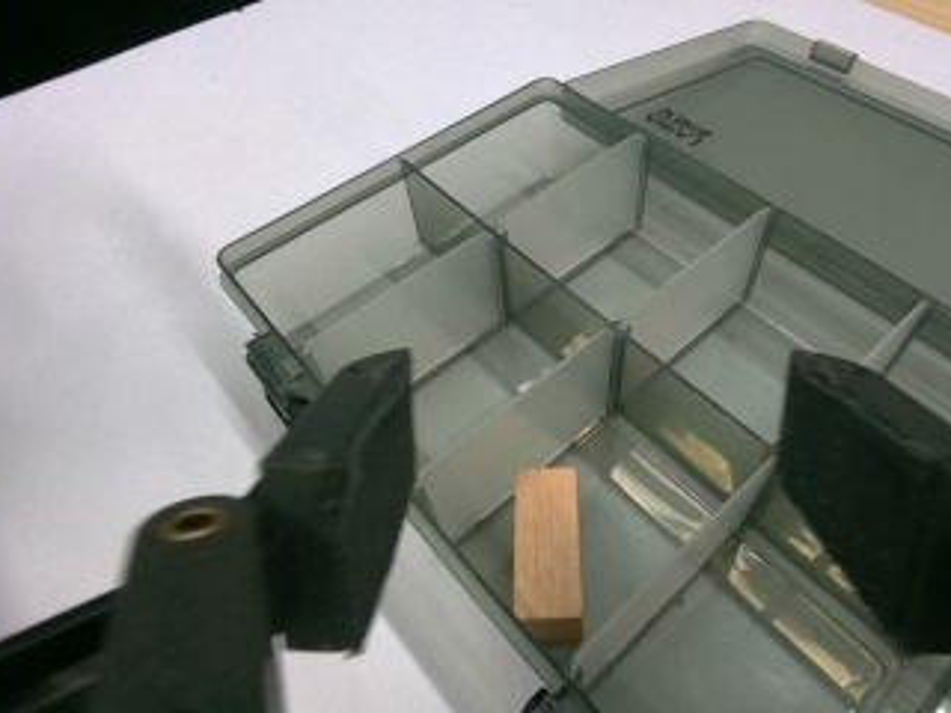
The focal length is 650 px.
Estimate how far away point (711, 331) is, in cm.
21.0
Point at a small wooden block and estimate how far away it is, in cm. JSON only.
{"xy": [545, 521], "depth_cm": 14.9}
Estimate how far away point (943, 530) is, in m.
0.067
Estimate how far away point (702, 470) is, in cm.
17.3
